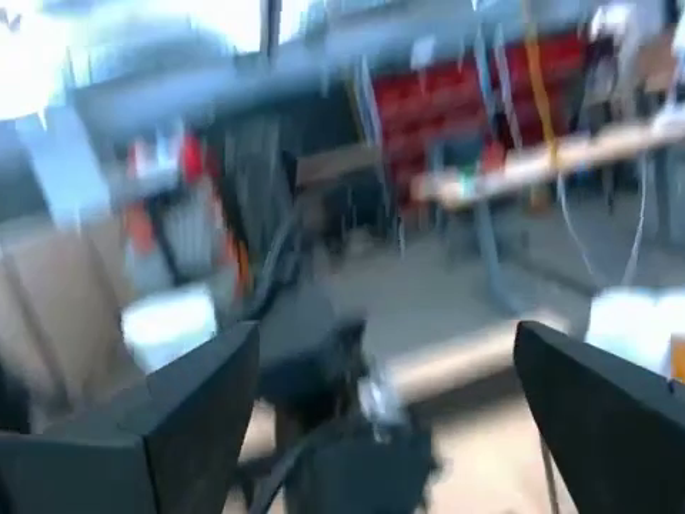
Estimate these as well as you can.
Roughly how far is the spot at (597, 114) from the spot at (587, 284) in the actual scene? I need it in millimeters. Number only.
1525
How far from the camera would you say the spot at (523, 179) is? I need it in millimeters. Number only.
2271
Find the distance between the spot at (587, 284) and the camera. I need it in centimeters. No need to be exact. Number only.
267
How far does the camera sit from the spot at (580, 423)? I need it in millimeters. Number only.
81
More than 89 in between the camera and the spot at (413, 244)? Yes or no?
yes
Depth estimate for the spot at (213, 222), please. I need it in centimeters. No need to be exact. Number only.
266
